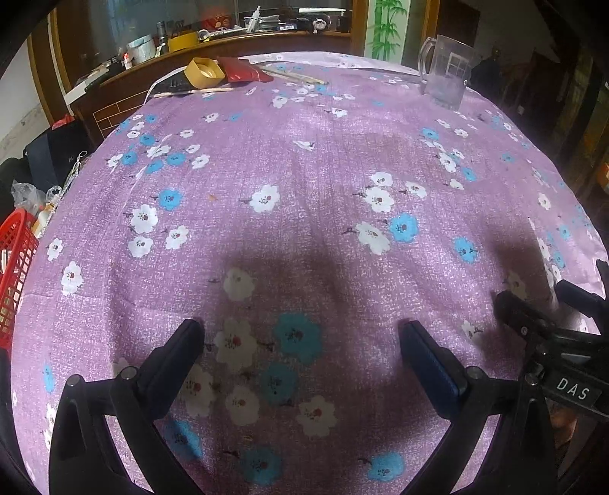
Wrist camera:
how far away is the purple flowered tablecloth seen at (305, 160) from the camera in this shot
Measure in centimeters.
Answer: I'd say 18.7 centimeters.
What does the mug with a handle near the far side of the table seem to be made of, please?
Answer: It seems to be made of clear glass or clear plastic.
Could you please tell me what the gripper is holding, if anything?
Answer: Nothing; its jaws are empty.
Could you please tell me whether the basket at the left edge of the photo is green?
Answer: No, the basket at the left edge is red.
